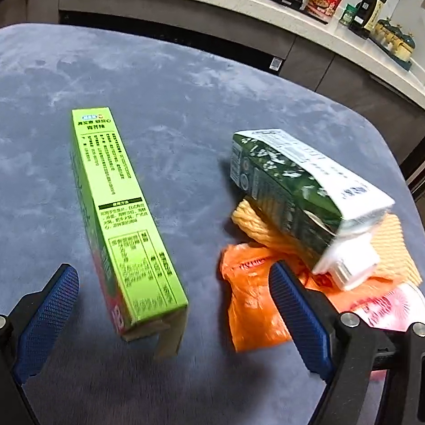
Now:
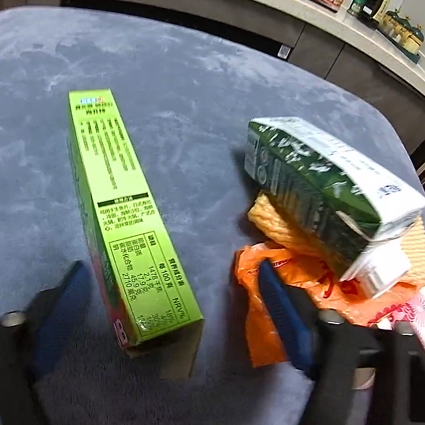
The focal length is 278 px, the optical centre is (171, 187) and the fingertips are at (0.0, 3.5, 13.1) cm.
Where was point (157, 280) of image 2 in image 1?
[149, 270]
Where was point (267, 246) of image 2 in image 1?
[250, 246]
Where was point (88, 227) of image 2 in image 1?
[89, 228]
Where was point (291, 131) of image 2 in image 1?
[270, 142]
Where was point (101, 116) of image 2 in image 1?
[101, 131]
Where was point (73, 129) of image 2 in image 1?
[76, 142]
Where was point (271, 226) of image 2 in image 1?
[252, 226]
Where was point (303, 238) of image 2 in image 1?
[281, 238]
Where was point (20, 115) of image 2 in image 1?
[26, 128]
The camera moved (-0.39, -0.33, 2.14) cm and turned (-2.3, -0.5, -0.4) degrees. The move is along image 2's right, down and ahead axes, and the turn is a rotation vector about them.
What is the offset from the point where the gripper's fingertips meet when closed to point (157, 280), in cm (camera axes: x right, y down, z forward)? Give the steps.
Same point in image 1: (149, 270)
Lens distortion: too large to triangulate
Depth ≈ 10.7 cm
Right of the camera = (x - centre x) * depth / focal length = (157 - 171) * 10.7 / 278 = -0.5 cm
Down from the camera = (y - centre y) * depth / focal length = (280 - 187) * 10.7 / 278 = 3.6 cm
Offset = (right, down, depth) - fingertips = (-0.5, 3.6, 10.7) - (0.0, 3.5, 13.1) = (-0.5, 0.1, -2.4) cm
Between the fingers? yes
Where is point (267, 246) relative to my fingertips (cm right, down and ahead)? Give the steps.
Same point in image 1: (250, 246)
Lens distortion: too large to triangulate
Depth ≈ 15.4 cm
Right of the camera ≈ 5.7 cm
Down from the camera ≈ 3.5 cm
Offset = (right, down, depth) - fingertips = (5.7, 3.5, 15.4) - (0.0, 3.5, 13.1) = (5.7, 0.0, 2.3) cm
Between the fingers? no
